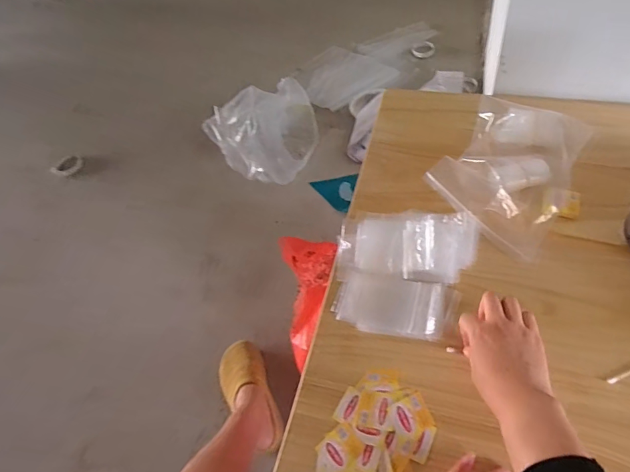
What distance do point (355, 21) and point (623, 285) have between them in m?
2.407

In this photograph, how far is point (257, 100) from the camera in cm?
133.6

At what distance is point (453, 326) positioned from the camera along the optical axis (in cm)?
52.7

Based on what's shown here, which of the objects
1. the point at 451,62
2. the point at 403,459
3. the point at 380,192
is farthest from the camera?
the point at 451,62

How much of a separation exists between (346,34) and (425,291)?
7.511 feet

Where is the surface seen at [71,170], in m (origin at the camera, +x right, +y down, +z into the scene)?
(-0.796, -0.233, 1.614)

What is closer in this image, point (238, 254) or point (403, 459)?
point (403, 459)

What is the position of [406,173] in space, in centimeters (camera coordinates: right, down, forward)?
(14.9, -10.1, 66.8)

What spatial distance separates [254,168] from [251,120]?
16.1 cm

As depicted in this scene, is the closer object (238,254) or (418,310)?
(418,310)

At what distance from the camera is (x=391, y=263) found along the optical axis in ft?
1.855

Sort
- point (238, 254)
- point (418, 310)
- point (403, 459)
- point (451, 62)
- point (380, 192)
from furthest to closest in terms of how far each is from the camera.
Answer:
point (451, 62) > point (238, 254) > point (380, 192) > point (418, 310) > point (403, 459)

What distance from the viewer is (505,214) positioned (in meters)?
0.552

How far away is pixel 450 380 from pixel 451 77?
119.9 cm

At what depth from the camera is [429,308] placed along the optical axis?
532 millimetres

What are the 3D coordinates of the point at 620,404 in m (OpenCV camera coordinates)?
(0.343, 0.189, 0.445)

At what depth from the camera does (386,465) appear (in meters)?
0.479

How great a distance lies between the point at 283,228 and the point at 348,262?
2.383 ft

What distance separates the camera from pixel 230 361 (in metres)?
1.094

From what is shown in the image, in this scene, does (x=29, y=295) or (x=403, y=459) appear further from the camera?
(x=29, y=295)

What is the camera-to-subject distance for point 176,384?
1188 mm

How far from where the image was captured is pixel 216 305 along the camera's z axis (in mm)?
1260

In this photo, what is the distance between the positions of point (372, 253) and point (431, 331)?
130mm
